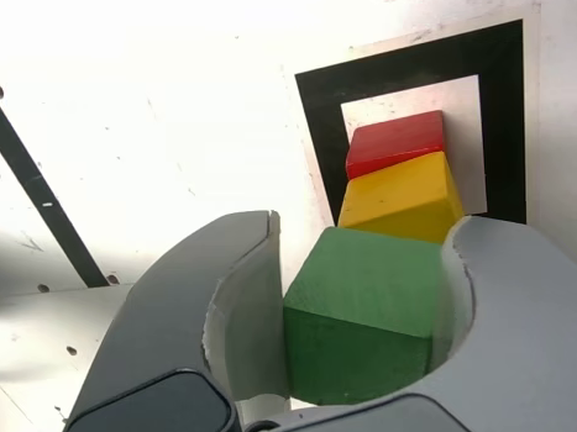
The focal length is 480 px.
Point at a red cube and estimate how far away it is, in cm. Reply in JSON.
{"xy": [387, 143], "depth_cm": 20.7}
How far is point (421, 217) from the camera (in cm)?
16.6
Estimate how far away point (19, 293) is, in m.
0.368
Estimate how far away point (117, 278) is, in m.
0.334
